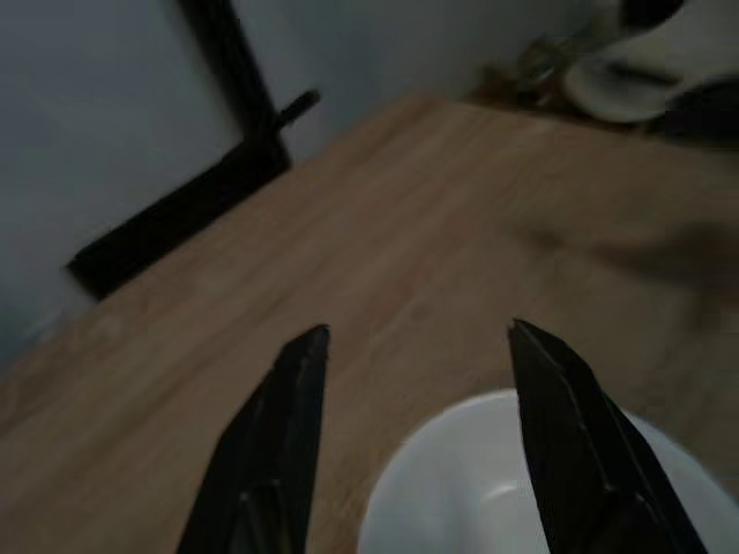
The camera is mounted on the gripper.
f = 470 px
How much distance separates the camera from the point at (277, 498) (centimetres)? Roughly 6.5 centimetres.
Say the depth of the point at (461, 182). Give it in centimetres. The camera is 45.8 centimetres from the point at (461, 182).
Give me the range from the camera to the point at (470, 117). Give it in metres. It's 0.545 metres away.
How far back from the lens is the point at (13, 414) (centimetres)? Close to 35.2 centimetres.
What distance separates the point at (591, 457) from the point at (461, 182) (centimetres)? roughly 41.1 centimetres
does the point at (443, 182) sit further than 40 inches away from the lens No.
